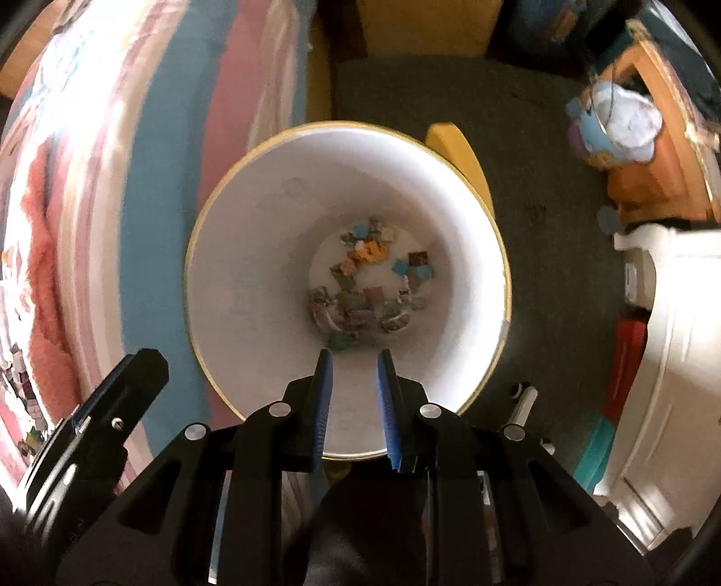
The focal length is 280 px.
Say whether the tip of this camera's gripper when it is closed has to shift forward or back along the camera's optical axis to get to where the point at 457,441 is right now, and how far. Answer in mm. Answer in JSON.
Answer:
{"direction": "back", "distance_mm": 61}

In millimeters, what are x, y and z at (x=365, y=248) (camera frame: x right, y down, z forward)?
(13, -61, 401)

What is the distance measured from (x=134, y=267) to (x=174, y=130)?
0.120 m

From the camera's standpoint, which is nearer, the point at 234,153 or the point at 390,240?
the point at 234,153

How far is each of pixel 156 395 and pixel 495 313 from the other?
0.197 m

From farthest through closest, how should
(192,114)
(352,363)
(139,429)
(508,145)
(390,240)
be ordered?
(508,145), (390,240), (352,363), (192,114), (139,429)

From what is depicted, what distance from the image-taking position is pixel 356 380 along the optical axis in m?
0.314

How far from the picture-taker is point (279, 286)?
0.356 m

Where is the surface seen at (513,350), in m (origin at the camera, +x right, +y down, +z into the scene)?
(0.380, 0.144, 0.591)

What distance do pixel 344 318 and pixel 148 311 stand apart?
29.4 centimetres

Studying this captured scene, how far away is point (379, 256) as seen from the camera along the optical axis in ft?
1.339

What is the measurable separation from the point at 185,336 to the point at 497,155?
28.21 inches

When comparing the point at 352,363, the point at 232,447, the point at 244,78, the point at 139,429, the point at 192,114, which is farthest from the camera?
the point at 352,363

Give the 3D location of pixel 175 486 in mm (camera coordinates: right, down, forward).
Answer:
(-45, 49, 45)

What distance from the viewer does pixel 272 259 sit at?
1.036 ft

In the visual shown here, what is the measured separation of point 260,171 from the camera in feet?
0.632

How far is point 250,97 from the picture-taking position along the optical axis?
0.799 feet

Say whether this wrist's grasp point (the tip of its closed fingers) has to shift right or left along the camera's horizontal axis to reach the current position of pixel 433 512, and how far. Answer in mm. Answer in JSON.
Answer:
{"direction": "right", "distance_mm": 17}

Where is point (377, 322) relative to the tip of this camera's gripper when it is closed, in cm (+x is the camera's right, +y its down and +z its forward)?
(3.1, 1.1, 29.0)

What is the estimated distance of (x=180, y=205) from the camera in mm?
184

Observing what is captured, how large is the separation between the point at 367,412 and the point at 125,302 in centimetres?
23.2

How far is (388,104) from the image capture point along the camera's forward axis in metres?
0.592

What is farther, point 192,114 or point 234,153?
point 234,153

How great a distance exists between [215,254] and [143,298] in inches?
2.83

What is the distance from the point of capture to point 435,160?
0.535 ft

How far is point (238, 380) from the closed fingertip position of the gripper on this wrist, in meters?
0.148

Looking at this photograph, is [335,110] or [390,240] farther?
[335,110]
